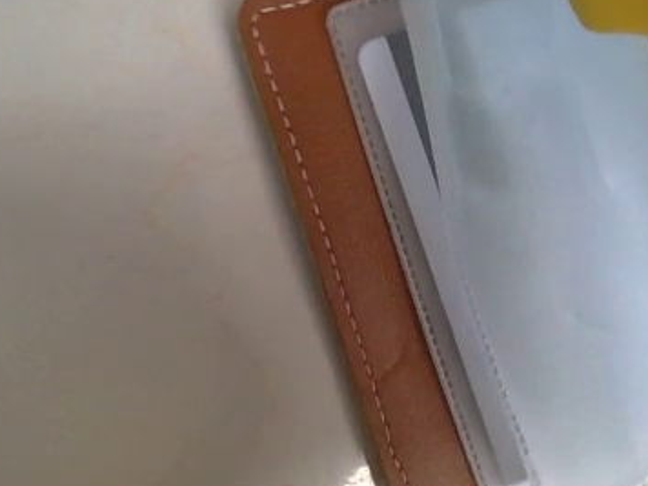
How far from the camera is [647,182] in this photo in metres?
0.127

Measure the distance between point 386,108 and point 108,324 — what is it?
0.059m

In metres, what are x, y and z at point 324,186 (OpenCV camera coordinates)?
(0.000, -0.010, 0.124)

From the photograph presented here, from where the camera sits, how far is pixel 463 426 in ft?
0.431

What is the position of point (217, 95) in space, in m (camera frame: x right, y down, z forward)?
(-0.017, -0.024, 0.122)

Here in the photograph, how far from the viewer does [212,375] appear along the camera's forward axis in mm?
123

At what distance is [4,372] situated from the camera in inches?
4.50

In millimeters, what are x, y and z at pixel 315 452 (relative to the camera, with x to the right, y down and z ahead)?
(-1, 38, 128)

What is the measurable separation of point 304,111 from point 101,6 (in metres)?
0.036

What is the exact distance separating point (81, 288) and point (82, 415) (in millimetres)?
21

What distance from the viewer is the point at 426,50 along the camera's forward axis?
120 millimetres

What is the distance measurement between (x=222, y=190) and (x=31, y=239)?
1.21 inches

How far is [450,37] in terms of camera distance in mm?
118

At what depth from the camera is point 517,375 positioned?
0.406ft

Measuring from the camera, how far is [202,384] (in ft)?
0.403

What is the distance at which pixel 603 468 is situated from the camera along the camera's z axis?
12.6cm

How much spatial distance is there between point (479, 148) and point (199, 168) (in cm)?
4.7

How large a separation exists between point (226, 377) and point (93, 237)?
0.032 meters
